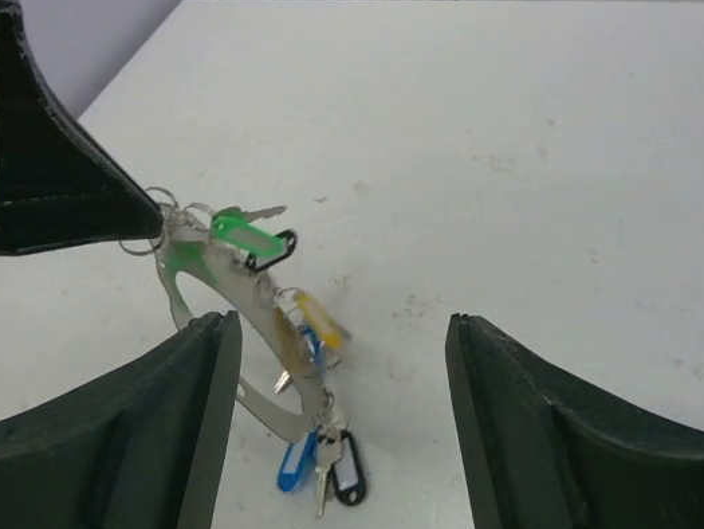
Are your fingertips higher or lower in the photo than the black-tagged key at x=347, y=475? higher
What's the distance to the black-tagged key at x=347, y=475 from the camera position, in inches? 14.5
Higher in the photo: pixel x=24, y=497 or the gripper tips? the gripper tips
